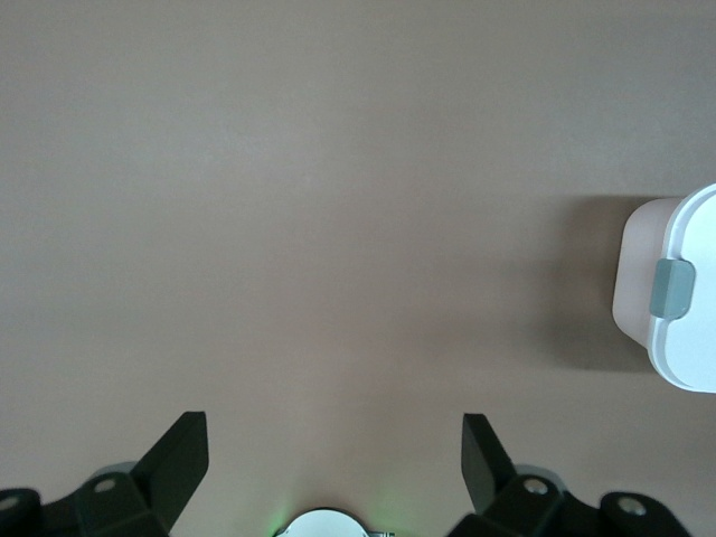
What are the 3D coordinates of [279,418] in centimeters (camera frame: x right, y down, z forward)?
(-12.9, 22.8, 67.7)

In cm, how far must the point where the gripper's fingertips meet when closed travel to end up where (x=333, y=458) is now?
57.2

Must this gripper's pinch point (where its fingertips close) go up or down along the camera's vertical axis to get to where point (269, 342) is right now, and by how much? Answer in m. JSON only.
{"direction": "down", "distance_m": 0.043}

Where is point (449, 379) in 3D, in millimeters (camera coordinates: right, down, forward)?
(133, 161, 656)

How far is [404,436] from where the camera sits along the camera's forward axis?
2.217 ft

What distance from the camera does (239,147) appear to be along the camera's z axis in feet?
1.987

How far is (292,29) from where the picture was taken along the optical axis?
576 mm

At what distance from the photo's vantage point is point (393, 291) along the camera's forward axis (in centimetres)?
63.5

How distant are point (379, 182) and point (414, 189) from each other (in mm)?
49

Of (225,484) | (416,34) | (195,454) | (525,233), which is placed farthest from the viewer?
(225,484)

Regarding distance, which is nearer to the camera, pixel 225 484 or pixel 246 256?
pixel 246 256

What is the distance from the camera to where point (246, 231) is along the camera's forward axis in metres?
0.626

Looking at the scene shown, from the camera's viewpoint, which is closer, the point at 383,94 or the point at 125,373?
the point at 383,94

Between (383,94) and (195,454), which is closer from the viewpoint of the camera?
(195,454)

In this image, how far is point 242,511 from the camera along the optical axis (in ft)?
2.326

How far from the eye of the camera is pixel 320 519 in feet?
2.262

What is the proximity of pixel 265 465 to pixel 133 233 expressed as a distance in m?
0.414

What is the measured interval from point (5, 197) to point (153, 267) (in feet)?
0.778

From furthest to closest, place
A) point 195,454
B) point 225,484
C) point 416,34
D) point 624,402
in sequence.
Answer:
point 225,484 > point 624,402 > point 416,34 > point 195,454

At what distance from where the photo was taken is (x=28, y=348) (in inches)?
26.36

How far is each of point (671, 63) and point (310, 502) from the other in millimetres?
828

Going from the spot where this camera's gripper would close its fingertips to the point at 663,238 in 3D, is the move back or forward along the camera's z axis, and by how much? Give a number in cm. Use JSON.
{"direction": "forward", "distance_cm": 31.3}

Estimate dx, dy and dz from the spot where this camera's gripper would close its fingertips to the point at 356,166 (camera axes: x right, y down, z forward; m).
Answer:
(0.003, -0.212, 0.441)

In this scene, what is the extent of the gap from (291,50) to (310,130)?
0.349ft

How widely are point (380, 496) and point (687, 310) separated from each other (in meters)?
0.508

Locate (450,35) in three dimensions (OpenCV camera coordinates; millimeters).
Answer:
(118, -316, 571)

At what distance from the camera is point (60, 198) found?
626 mm
